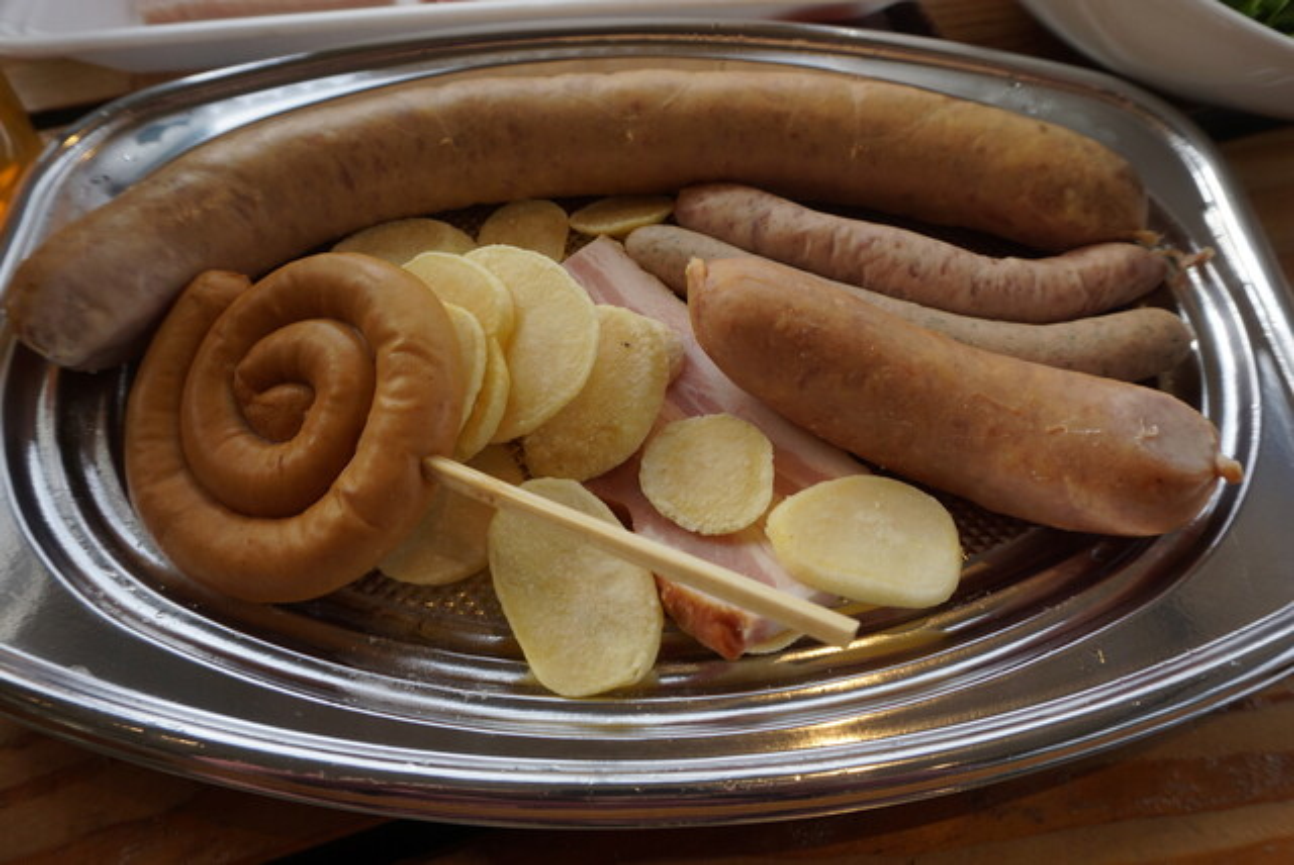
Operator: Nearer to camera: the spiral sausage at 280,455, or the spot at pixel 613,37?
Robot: Looks like the spiral sausage at 280,455.
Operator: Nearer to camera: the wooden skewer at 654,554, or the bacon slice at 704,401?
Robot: Looks like the wooden skewer.
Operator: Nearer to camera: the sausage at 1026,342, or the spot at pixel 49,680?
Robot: Looks like the spot at pixel 49,680.
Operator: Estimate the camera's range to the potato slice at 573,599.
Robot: Around 31.0 centimetres.
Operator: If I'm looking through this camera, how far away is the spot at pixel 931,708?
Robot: The depth is 29.1 centimetres.
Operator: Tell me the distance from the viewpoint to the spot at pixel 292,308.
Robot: Somewhere near 32.1 centimetres.
